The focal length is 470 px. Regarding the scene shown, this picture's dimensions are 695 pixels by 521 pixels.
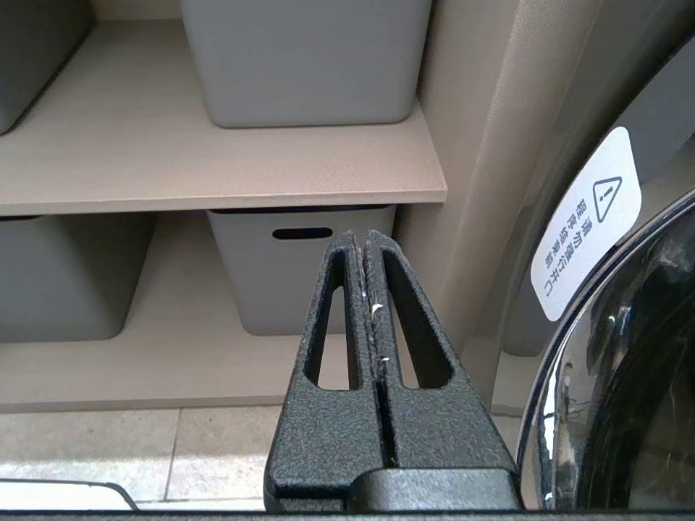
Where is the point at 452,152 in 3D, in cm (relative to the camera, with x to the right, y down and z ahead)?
(9.7, -9.9, 43.8)

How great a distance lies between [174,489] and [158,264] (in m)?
0.419

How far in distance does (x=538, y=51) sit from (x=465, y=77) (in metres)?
0.090

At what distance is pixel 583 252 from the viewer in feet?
0.728

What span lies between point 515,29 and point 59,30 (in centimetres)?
60.1

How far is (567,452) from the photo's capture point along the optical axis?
264 mm

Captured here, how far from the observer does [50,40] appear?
58.7 centimetres

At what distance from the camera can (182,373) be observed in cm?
76.1

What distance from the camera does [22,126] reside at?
0.522 meters

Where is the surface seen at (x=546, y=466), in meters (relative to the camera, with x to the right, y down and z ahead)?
(0.114, 0.118, 0.274)

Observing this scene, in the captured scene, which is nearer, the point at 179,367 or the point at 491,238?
the point at 491,238

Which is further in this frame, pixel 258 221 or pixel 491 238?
pixel 258 221

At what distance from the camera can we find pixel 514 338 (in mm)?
307

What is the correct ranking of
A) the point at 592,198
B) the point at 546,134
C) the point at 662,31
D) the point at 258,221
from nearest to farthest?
the point at 662,31 → the point at 592,198 → the point at 546,134 → the point at 258,221

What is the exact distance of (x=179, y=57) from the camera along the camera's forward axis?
0.641 m

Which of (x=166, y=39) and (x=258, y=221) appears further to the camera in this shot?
(x=166, y=39)

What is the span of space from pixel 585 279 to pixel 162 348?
725 mm

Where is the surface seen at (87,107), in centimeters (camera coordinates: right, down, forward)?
(-31.4, -18.5, 55.2)

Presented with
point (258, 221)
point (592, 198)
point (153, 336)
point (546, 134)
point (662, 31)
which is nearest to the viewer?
point (662, 31)

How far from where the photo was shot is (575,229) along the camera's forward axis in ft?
0.755

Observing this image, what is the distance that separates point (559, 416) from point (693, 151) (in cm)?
15.1

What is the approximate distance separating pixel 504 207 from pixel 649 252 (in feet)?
0.708

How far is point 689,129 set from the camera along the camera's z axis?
0.174 metres
